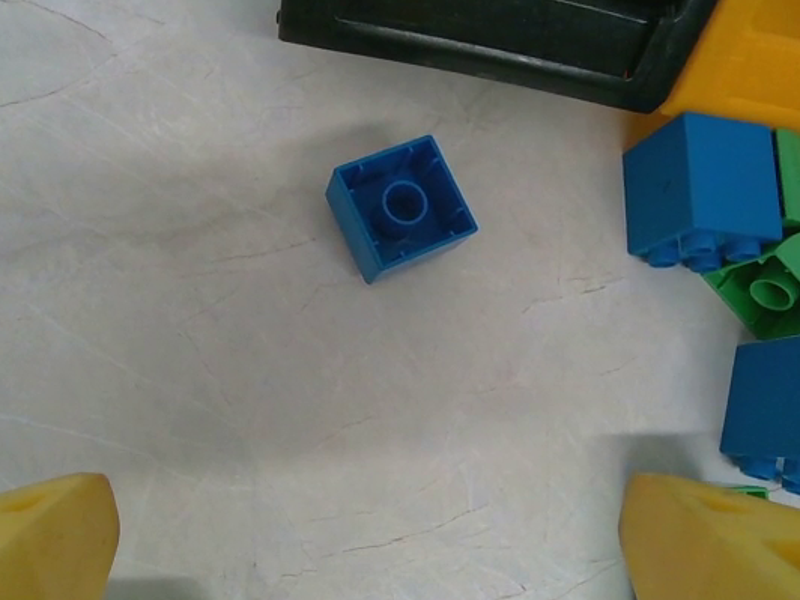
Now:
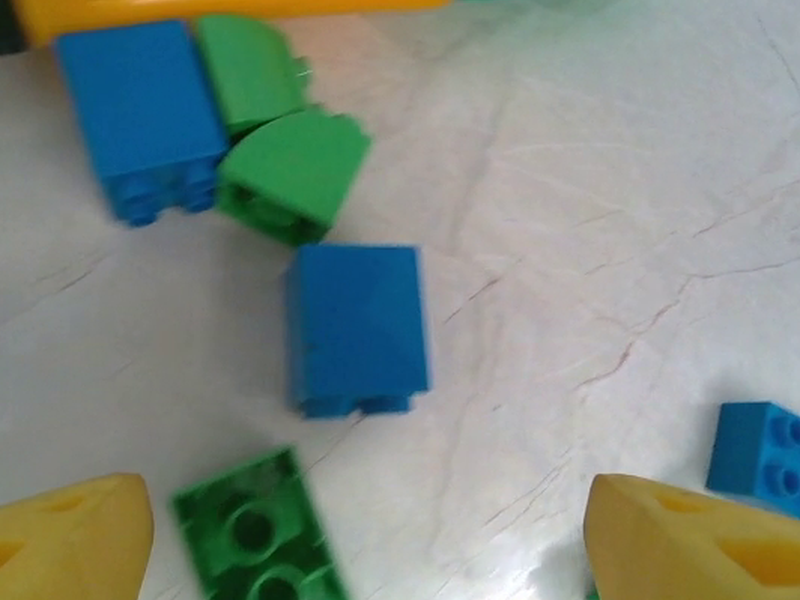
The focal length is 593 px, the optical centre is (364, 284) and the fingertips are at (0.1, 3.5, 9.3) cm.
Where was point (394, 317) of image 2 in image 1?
out of view
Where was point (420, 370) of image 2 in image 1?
out of view
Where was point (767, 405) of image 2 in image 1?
out of view
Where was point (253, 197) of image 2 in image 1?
[763, 280]
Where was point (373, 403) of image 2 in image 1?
out of view
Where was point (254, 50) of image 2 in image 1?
out of view
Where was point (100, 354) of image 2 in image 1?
[598, 352]
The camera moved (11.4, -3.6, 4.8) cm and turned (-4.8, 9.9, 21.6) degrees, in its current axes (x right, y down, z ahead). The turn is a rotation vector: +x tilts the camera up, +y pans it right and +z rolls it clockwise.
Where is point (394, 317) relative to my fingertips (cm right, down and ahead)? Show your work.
Same point in image 1: out of view, so can't triangulate
Estimated depth ~ 14.9 cm
Right of the camera = (x - centre x) * depth / focal length = (394 - 364) * 14.9 / 593 = 0.8 cm
Down from the camera = (y - centre y) * depth / focal length = (317 - 284) * 14.9 / 593 = 0.8 cm
Offset = (right, down, depth) - fingertips = (0.8, 0.8, 14.9) - (0.1, 3.5, 9.3) = (0.7, -2.7, 5.6) cm
Between the fingers? no
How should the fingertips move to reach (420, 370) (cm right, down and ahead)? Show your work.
Same point in image 1: out of view, so can't triangulate
Estimated depth ~ 14.8 cm
Right of the camera = (x - centre x) * depth / focal length = (420 - 364) * 14.8 / 593 = 1.4 cm
Down from the camera = (y - centre y) * depth / focal length = (370 - 284) * 14.8 / 593 = 2.1 cm
Offset = (right, down, depth) - fingertips = (1.4, 2.1, 14.8) - (0.1, 3.5, 9.3) = (1.3, -1.4, 5.5) cm
Between the fingers? no
